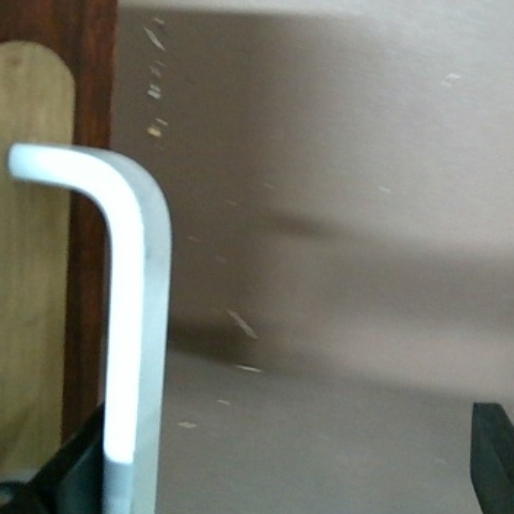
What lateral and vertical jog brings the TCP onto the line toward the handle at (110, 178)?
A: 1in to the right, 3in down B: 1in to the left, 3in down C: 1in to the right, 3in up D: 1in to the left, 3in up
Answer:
D
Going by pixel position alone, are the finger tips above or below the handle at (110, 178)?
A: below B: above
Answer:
A
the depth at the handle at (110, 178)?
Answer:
4in
